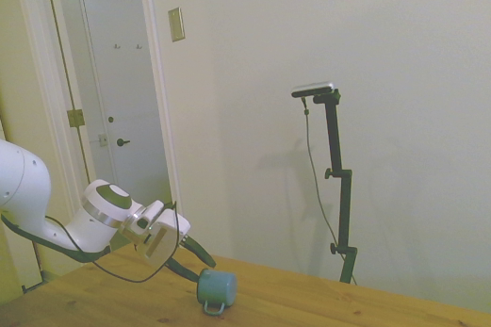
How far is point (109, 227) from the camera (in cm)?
79.3
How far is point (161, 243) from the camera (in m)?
0.886
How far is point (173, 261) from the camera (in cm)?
93.6
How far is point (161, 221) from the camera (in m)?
0.829
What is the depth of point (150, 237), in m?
0.879
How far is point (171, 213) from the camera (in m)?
0.846
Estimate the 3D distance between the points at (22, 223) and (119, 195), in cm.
21.2
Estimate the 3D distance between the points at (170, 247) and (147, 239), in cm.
5.7
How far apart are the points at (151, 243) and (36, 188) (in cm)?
36.4
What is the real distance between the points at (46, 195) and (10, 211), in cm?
6.1
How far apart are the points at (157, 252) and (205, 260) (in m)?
0.127
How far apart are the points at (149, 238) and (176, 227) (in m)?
0.093
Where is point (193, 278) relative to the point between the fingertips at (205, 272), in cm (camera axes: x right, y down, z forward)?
-3.0, 1.9, 2.4
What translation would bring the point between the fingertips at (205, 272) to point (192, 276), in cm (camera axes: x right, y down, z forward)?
-3.2, 1.5, 2.6
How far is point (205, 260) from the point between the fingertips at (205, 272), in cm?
5.6
